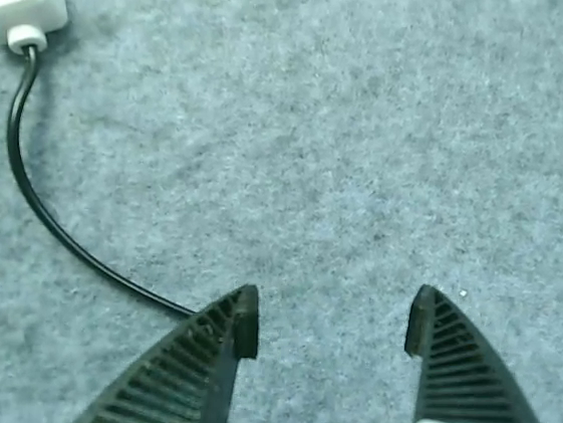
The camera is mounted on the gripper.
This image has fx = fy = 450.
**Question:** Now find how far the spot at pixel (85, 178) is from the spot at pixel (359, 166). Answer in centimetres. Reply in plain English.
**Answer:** The direct distance between the spot at pixel (359, 166) and the spot at pixel (85, 178) works out to 9.4 cm.

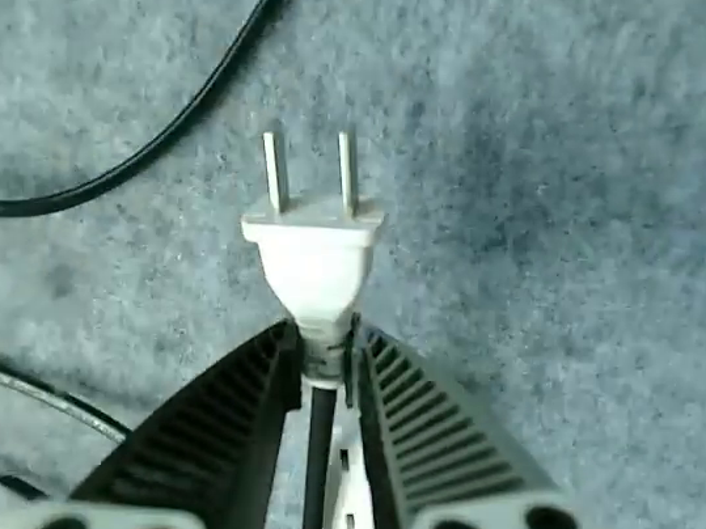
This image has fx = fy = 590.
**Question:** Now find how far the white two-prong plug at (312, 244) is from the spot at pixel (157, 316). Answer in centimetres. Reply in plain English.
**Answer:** The direct distance between the spot at pixel (157, 316) and the white two-prong plug at (312, 244) works out to 6.6 cm.

